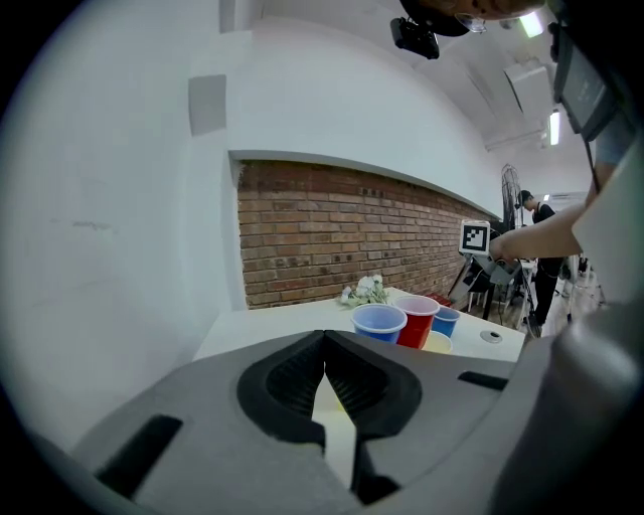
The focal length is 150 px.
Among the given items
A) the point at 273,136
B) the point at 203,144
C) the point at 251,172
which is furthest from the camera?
the point at 251,172

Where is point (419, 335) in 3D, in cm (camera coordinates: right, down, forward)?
(14.2, 11.6, 18.8)

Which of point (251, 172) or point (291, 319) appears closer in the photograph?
point (291, 319)

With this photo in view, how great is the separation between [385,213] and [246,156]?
89.1 cm

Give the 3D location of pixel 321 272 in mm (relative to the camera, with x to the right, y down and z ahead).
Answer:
(-7, 83, 841)

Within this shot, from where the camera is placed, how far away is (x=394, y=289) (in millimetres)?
721

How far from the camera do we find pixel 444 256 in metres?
1.271

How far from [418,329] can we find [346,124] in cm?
93.0

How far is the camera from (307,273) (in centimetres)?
81.3

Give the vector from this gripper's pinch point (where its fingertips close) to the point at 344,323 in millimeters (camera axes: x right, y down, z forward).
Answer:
(59, 151, 333)

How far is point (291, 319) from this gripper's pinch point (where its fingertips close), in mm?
413

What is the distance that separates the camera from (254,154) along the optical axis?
0.572 metres

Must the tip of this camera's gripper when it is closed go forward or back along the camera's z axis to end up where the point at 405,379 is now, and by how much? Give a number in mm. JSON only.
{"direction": "back", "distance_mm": 65}

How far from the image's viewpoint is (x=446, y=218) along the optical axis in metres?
1.250

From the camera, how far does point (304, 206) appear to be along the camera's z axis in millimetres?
782

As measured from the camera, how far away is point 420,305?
0.725 feet

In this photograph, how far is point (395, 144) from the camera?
76.7 centimetres

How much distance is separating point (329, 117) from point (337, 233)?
2.082 feet

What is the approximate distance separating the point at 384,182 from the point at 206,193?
3.380ft

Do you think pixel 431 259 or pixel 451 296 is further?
pixel 431 259

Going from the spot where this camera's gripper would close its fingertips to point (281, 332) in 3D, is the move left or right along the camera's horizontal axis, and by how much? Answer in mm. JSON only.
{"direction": "left", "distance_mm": 126}

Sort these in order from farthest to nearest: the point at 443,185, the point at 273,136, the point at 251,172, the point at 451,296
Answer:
1. the point at 443,185
2. the point at 251,172
3. the point at 273,136
4. the point at 451,296

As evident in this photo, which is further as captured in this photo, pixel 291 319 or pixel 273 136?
pixel 273 136

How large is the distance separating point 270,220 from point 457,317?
80.5 cm

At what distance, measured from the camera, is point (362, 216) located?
2.985ft

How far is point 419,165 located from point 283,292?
1202 mm

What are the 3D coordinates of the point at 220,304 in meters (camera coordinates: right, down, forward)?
(-0.384, 0.178, 0.497)
